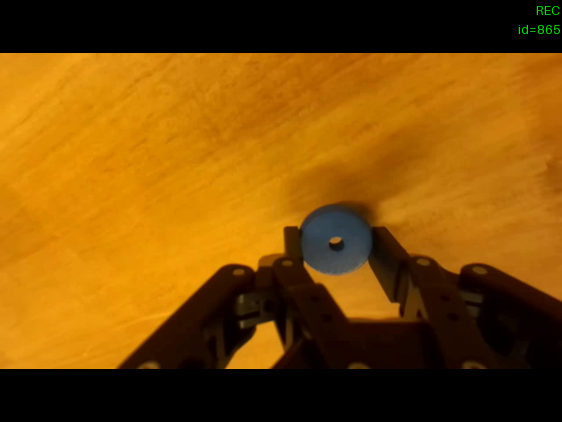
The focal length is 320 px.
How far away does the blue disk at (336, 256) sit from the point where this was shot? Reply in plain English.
Its depth is about 16.1 centimetres.

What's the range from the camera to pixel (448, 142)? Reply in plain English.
15.3 centimetres.

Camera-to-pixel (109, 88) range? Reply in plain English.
Its depth is about 17.2 centimetres.

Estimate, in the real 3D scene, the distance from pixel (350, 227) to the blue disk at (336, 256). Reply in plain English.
approx 1.7 centimetres

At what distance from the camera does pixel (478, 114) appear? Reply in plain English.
I'd estimate 14.6 centimetres.

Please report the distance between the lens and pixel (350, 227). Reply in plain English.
Roughly 15.7 centimetres.

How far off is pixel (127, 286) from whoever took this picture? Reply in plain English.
Depth: 23.4 centimetres.

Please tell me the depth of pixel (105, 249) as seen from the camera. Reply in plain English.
22.2 centimetres, roughly.

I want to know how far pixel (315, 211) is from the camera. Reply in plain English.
The depth is 16.3 centimetres.

